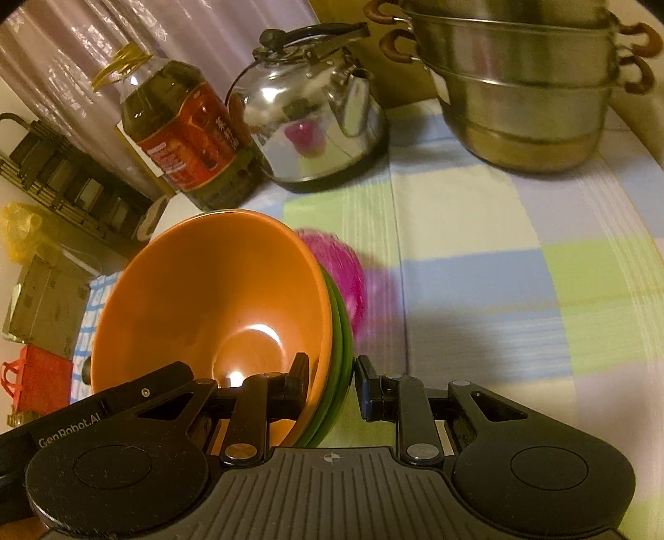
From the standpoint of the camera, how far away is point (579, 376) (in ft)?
0.71

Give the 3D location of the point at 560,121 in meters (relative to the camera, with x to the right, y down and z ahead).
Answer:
(0.257, -0.185, 0.239)

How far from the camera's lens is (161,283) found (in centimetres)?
16.7

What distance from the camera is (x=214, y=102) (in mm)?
407

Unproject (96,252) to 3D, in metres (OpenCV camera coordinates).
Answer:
(-1.500, -0.226, 1.575)

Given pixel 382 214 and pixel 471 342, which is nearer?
pixel 471 342

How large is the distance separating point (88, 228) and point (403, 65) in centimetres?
201.9

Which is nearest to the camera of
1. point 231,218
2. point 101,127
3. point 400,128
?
point 231,218

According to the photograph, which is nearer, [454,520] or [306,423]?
[454,520]

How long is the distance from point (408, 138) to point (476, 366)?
363 mm

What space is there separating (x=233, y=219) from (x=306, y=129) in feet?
0.96

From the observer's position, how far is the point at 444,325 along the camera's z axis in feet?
0.99

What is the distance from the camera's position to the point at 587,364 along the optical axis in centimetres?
21.6

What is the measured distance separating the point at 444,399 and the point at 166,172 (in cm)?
52.4

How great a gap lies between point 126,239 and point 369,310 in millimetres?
2096

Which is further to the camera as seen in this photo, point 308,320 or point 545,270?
point 545,270

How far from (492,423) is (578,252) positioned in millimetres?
322

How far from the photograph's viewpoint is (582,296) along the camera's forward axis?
24.6 centimetres

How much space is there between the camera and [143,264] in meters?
0.16

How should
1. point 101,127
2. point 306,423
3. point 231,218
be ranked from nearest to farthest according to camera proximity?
point 306,423 < point 231,218 < point 101,127

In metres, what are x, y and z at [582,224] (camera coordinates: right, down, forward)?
(0.302, -0.075, 0.275)

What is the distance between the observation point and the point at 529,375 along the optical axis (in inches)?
9.49

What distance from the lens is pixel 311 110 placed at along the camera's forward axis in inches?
14.22
